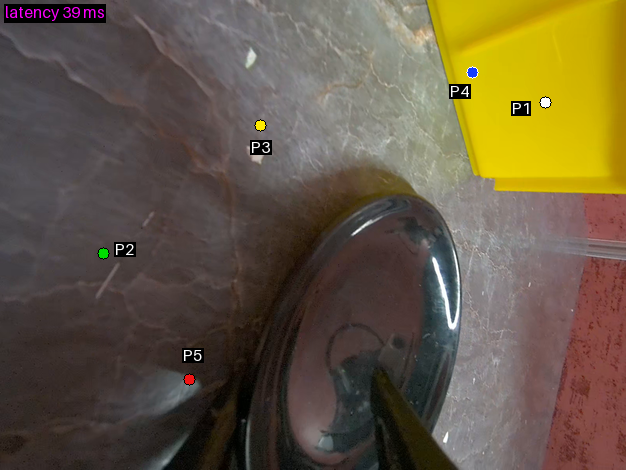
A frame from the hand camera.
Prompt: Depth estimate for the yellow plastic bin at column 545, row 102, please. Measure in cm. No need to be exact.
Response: 15cm

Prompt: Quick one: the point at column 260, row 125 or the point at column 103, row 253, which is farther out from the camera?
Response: the point at column 260, row 125

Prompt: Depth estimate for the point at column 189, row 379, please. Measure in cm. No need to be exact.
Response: 8cm

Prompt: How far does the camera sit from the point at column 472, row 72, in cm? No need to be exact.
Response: 16cm

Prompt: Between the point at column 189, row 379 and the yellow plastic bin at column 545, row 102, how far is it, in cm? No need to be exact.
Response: 21cm

